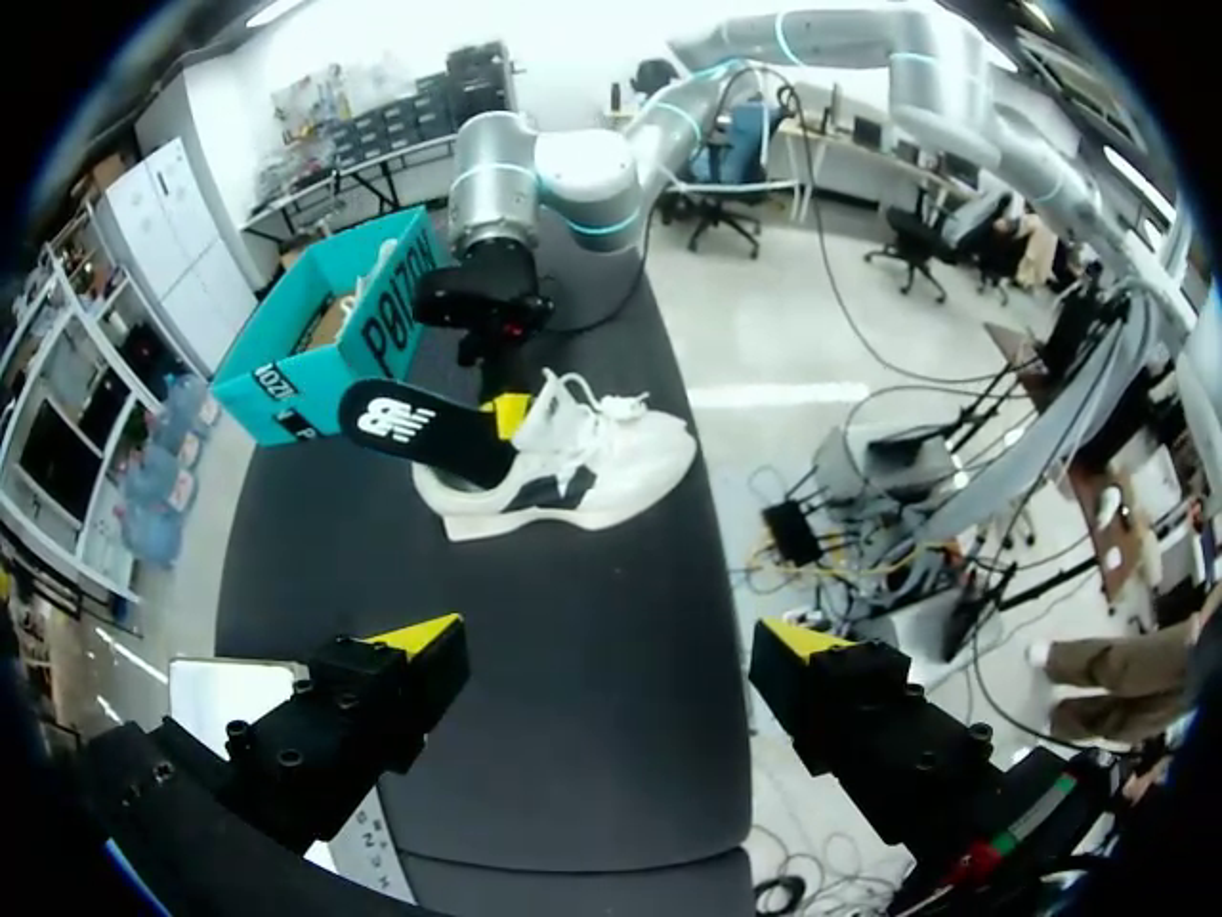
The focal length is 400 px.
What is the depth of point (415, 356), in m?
0.57
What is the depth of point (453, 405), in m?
0.32
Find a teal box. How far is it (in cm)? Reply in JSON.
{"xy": [281, 392], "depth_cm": 39.5}
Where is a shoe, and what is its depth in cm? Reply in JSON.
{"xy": [600, 459], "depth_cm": 38.4}
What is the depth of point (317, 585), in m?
0.38
